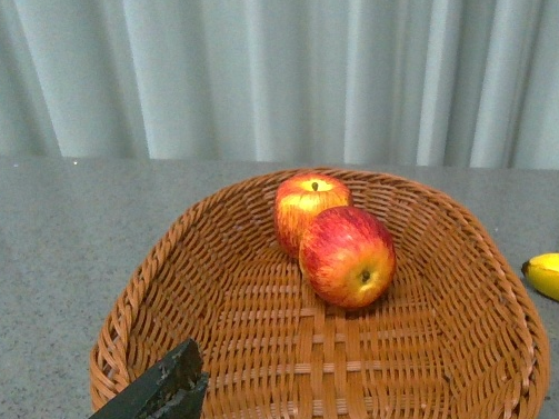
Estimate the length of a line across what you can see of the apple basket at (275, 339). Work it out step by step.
Real span ≈ 22.8 cm
Endpoints: (98, 339), (547, 339)
Apparent span = 547 − 98 = 449 px
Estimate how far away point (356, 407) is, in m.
0.25
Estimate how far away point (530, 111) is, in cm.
63.9
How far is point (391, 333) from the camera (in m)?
0.31
